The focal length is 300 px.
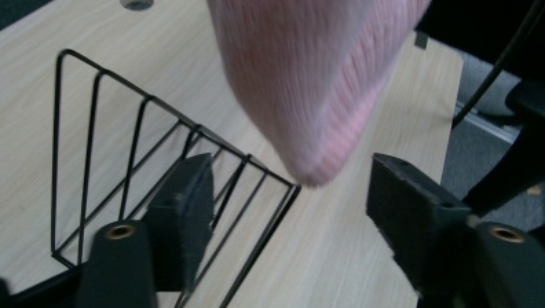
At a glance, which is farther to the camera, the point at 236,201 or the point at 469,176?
the point at 469,176

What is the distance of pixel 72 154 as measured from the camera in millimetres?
323

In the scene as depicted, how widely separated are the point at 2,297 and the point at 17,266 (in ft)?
0.955

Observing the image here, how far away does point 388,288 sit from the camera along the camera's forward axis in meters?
0.318

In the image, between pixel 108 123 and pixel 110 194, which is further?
pixel 108 123

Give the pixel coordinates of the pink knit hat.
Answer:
(318, 74)

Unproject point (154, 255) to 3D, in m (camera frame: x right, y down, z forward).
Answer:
(-0.029, 0.025, 0.071)

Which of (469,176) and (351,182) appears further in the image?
(469,176)

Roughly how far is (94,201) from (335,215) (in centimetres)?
26.2

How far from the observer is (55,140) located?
7.88 inches

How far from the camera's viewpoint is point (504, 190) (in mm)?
558

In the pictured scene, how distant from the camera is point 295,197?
33.5 cm

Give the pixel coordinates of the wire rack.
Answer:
(145,171)

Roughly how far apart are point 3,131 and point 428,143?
53.1cm

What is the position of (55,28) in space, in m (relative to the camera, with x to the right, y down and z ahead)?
(-0.298, -0.173, 0.403)

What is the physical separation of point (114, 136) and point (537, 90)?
2.010ft

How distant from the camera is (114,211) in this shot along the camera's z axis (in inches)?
11.93

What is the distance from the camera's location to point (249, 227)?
1.053 feet

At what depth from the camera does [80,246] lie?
0.245 m
